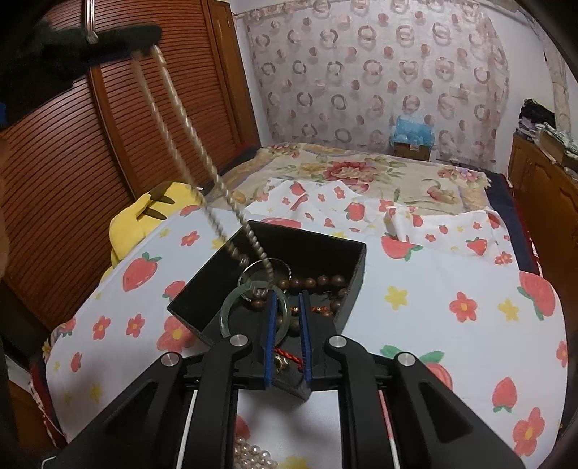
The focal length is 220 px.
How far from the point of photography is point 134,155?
0.698 meters

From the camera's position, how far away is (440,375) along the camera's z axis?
12.7cm

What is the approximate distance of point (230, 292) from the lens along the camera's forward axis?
0.694 ft

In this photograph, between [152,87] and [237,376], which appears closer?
[237,376]

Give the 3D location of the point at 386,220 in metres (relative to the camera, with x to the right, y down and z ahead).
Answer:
(0.310, -0.073, 0.652)

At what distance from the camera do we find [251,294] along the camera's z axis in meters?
0.209

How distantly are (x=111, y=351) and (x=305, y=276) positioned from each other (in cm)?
27.0

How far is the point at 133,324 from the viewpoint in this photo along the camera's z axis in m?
0.222

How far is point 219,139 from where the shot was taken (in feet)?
3.618

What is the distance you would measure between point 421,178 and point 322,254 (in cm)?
98.7

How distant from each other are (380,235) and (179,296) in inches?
22.90

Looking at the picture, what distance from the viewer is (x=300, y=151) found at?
49.40 inches

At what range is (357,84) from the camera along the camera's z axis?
1.444m

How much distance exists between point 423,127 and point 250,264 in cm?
190.7

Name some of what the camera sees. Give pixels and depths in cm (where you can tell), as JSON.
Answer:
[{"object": "clear ring", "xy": [252, 269]}, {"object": "pale green bangle", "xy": [233, 297]}, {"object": "black jewelry box", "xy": [318, 252], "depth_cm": 20.9}, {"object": "red cord", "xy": [287, 355]}]

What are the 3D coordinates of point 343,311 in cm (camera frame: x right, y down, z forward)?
(4.0, 4.9, 15.2)

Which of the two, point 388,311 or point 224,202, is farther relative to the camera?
point 224,202

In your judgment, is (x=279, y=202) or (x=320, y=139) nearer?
(x=279, y=202)
